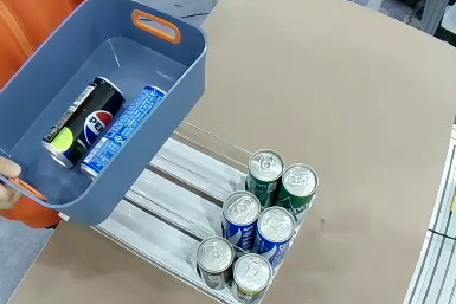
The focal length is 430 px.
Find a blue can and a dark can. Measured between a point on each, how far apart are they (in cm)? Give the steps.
Blue can: pixel (276, 225), depth: about 56.1 cm
Dark can: pixel (94, 109), depth: about 51.3 cm
Difference across the image: about 27.8 cm
Depth difference = 56.1 - 51.3 = 4.8 cm
Straight-line distance = sqrt(difference across the image^2 + depth difference^2) = sqrt(27.8^2 + 4.8^2) = 28.2 cm
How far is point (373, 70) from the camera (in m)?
0.829
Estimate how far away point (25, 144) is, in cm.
56.4
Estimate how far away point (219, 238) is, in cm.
58.0
